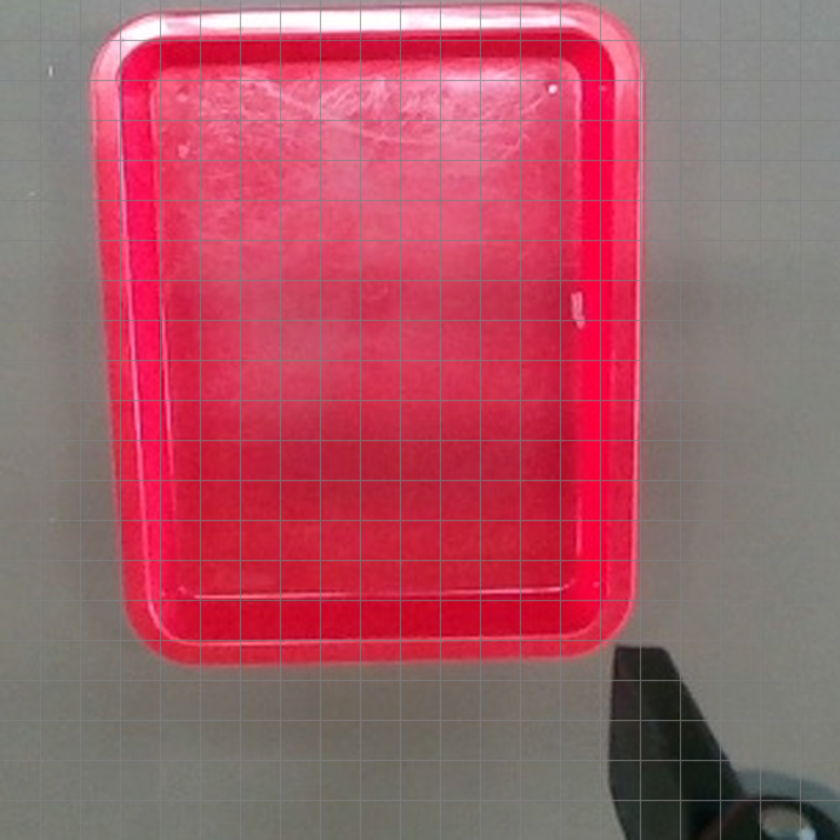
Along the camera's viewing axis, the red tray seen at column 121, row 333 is 53.1 centimeters out.
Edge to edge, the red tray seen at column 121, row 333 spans 26.8 centimeters.
